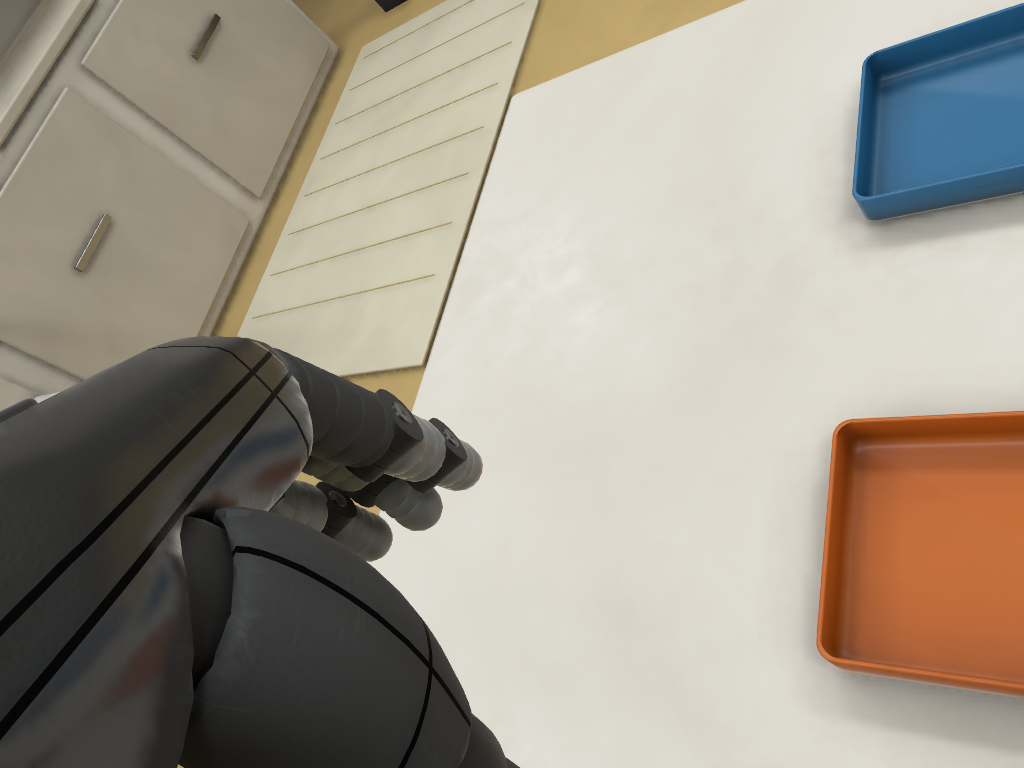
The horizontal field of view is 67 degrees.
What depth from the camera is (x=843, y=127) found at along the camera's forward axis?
557 millimetres

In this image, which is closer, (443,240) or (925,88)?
(925,88)

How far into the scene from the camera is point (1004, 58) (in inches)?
19.64

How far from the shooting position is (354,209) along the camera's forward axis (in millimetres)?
2643

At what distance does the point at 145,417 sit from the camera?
0.080 m

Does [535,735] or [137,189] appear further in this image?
[137,189]

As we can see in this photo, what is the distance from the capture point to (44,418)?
77 millimetres

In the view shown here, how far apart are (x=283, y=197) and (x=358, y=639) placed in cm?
325.2

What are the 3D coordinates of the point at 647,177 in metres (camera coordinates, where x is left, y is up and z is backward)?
(-0.115, 0.175, -0.661)

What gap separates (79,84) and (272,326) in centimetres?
102.8

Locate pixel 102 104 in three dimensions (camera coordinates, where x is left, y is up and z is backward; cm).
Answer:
(139.2, 95.0, -265.0)

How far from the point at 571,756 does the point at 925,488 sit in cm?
25.2

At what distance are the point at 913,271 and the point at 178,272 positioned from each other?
9.014 feet

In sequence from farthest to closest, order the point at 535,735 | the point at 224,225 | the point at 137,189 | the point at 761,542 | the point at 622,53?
1. the point at 224,225
2. the point at 137,189
3. the point at 622,53
4. the point at 535,735
5. the point at 761,542

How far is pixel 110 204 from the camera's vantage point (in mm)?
2625

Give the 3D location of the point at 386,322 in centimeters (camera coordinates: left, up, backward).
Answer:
(35.3, 17.3, -219.5)

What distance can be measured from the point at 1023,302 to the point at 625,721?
32.2 cm

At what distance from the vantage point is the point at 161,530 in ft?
0.226

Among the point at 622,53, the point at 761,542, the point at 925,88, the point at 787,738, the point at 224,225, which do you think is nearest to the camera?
the point at 787,738

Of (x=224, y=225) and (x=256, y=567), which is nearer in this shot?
(x=256, y=567)

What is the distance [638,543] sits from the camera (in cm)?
50.1

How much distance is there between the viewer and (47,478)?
0.064 meters

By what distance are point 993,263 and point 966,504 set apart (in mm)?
147
